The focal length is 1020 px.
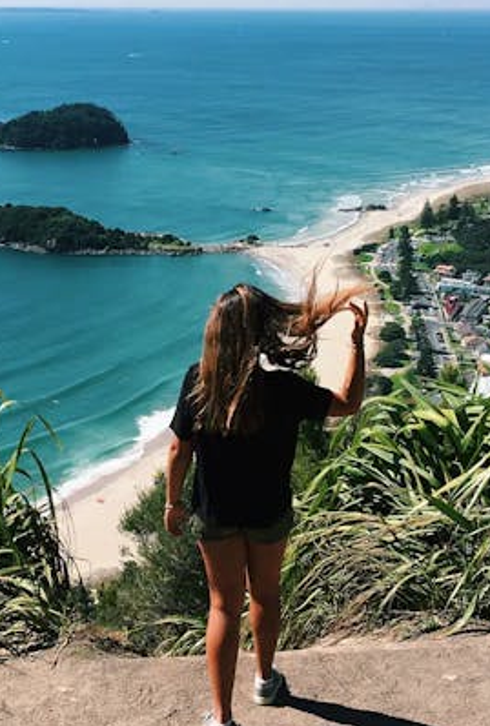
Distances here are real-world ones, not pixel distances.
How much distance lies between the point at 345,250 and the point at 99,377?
60.6 ft

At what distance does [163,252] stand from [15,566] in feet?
165

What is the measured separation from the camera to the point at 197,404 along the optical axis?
289 cm

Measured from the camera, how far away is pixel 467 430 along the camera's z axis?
4.38 metres

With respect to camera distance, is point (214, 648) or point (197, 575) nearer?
point (214, 648)

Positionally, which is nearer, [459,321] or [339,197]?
[459,321]

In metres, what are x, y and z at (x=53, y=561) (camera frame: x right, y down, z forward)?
(-0.78, 0.81, 4.19)

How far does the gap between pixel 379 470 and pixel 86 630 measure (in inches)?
57.0

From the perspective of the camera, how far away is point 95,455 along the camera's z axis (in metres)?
29.5

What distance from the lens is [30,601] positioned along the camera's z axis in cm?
378

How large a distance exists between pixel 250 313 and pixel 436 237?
52.6 m

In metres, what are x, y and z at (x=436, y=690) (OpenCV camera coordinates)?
(0.61, 1.05, 3.40)

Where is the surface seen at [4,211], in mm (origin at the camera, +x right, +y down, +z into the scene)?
(-13946, -8756, 57995)

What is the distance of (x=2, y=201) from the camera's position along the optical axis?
65.2 m

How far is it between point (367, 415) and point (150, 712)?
73.9 inches

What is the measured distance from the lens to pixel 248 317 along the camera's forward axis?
2768 millimetres

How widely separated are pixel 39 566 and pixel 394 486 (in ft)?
4.92

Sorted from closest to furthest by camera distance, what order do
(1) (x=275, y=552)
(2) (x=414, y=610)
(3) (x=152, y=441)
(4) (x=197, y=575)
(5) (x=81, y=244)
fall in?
(1) (x=275, y=552) < (2) (x=414, y=610) < (4) (x=197, y=575) < (3) (x=152, y=441) < (5) (x=81, y=244)

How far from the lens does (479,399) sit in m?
4.39

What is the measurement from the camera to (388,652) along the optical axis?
12.0 ft

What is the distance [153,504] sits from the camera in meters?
13.2

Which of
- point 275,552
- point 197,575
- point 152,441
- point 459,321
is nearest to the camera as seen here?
point 275,552

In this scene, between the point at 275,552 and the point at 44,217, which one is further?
the point at 44,217
